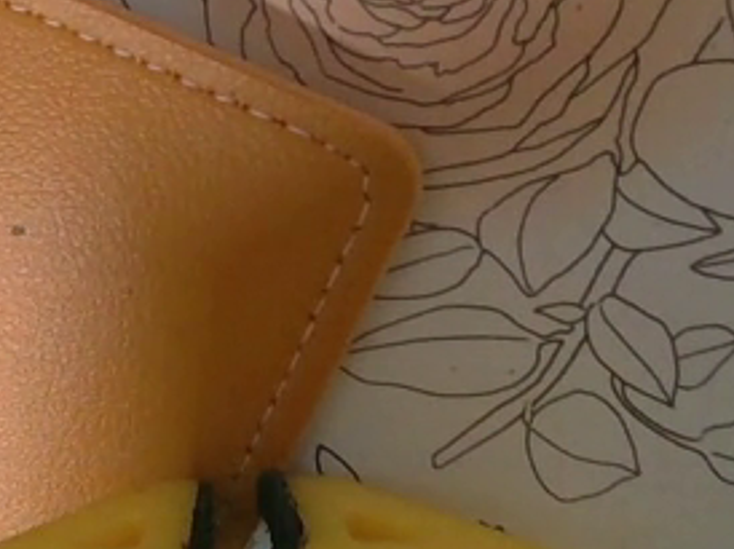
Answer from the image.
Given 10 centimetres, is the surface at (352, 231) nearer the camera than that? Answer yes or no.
Yes

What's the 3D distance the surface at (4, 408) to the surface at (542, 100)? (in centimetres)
5.4 centimetres

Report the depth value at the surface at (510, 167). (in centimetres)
8.2 centimetres

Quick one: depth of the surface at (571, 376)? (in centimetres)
8.7 centimetres

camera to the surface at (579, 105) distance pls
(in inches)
3.1 inches

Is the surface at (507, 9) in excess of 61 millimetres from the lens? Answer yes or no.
Yes

